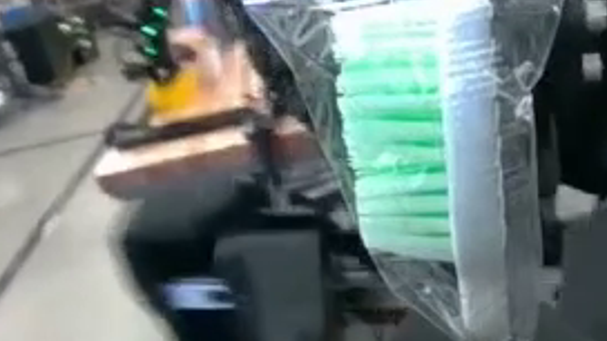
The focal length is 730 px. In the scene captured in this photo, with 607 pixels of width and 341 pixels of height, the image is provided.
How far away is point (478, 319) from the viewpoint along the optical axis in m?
0.09

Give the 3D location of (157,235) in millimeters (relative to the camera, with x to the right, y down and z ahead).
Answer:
(-40, 18, 209)

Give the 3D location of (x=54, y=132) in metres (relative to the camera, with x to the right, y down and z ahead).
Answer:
(-1.651, -0.248, 5.210)

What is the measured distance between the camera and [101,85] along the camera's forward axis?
19.546 feet

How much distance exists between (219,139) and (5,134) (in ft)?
14.18

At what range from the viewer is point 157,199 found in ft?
0.73

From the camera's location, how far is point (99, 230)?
3.53m

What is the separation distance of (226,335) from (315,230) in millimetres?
51

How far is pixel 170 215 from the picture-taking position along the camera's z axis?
21.2 centimetres

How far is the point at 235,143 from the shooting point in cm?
152.9

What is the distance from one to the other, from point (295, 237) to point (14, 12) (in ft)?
19.37

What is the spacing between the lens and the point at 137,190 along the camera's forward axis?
1561mm

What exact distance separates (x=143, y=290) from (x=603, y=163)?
1.86m

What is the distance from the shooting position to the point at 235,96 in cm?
180.6

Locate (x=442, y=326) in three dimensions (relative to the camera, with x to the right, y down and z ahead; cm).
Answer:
(1.7, 1.9, 8.7)

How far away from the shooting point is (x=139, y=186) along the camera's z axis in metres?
1.56
